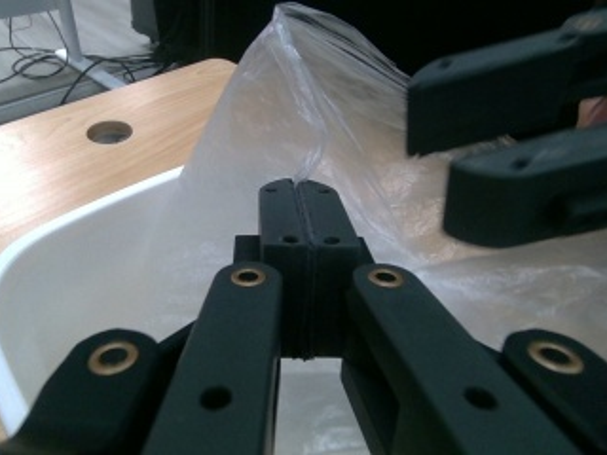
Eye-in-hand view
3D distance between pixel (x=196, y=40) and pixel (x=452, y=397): 181.2 centimetres
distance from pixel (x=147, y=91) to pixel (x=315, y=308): 51.8 centimetres
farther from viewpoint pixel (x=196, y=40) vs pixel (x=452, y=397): pixel (x=196, y=40)
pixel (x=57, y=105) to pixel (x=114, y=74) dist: 30.2 centimetres
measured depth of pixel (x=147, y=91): 52.1 centimetres
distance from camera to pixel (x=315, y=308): 8.9 centimetres
